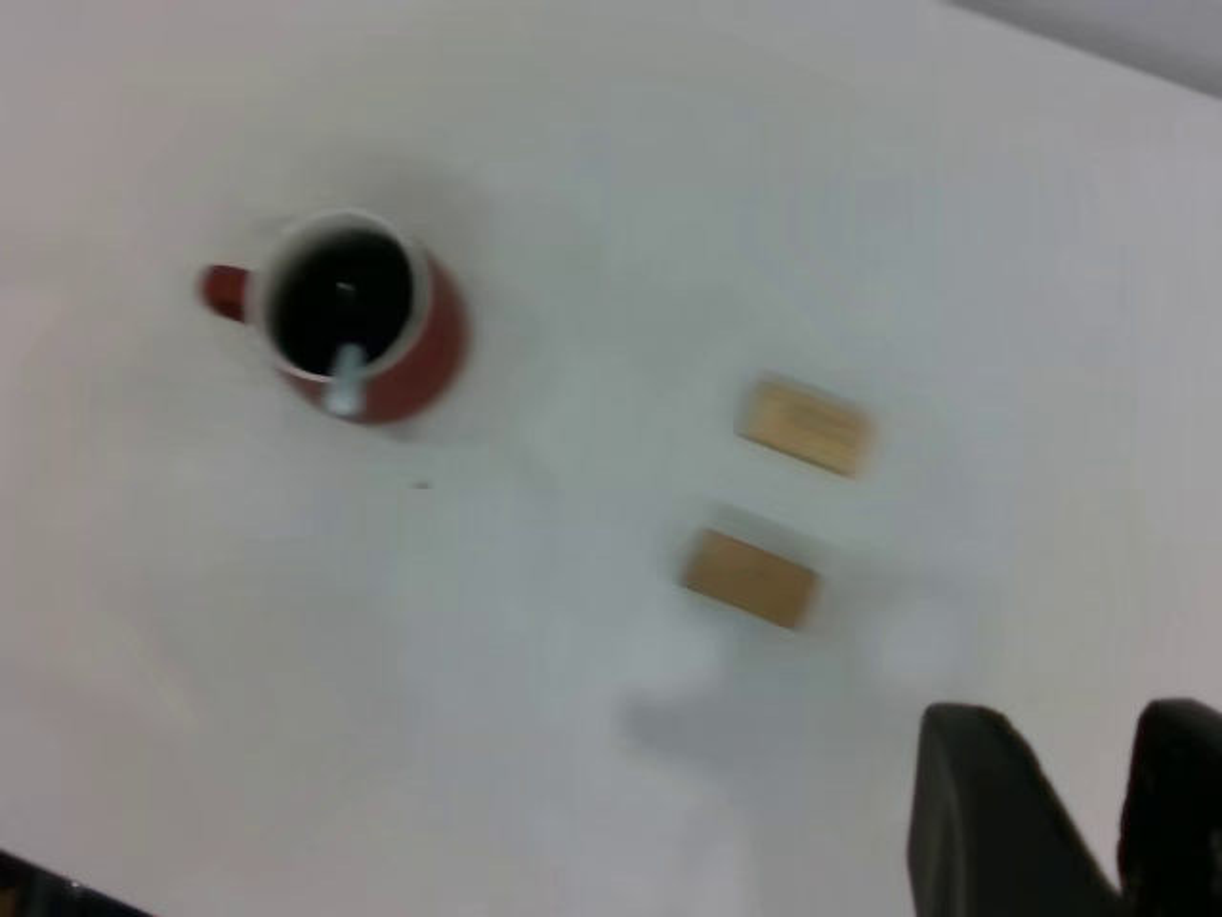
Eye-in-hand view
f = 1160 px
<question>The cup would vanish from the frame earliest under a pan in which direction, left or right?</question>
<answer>right</answer>
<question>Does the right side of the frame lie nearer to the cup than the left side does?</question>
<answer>no</answer>
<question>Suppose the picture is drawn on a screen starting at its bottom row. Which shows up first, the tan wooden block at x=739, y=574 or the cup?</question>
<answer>the tan wooden block</answer>
